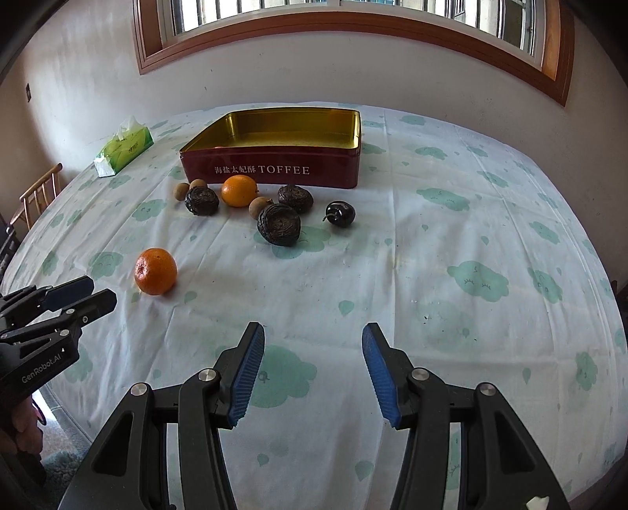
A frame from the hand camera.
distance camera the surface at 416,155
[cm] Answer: About 33.4 centimeters from the camera.
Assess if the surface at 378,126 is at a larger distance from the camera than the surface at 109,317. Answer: yes
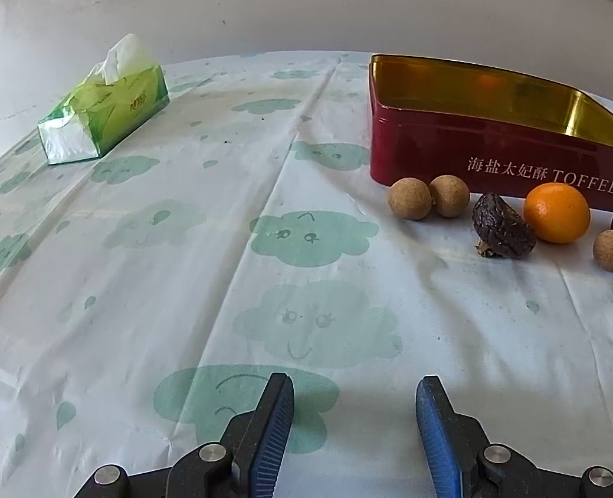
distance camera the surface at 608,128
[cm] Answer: About 24.6 centimeters from the camera.
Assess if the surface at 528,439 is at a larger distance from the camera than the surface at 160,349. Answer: no
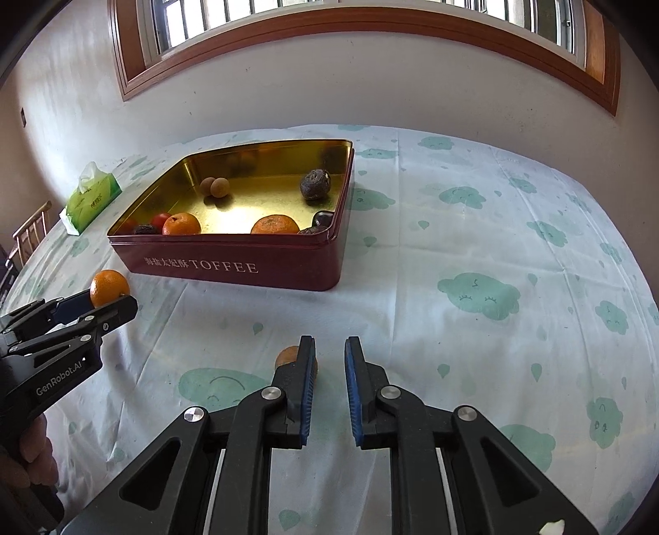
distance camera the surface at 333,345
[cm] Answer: About 15.6 centimeters from the camera.
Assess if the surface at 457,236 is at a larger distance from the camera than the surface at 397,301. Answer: yes
